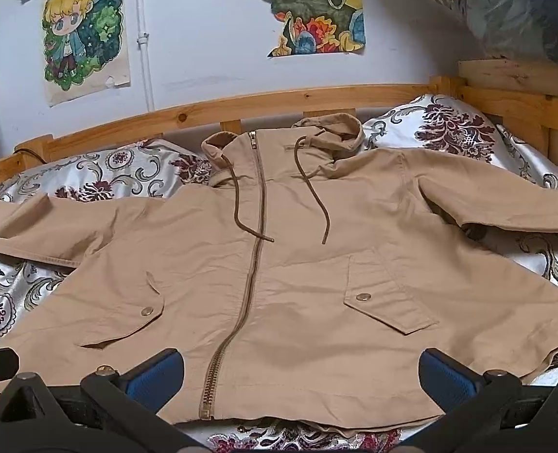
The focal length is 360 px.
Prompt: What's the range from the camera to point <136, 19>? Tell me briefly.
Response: It's 0.733 m away.

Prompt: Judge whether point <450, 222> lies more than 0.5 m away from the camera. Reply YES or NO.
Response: NO

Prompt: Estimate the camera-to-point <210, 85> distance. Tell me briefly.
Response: I'd estimate 0.808 m.

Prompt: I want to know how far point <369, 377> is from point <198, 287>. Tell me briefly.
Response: Somewhere around 0.238 m.

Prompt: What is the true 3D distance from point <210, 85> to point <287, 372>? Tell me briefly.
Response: I'd say 0.750 m.

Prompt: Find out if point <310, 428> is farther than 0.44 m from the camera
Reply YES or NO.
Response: NO

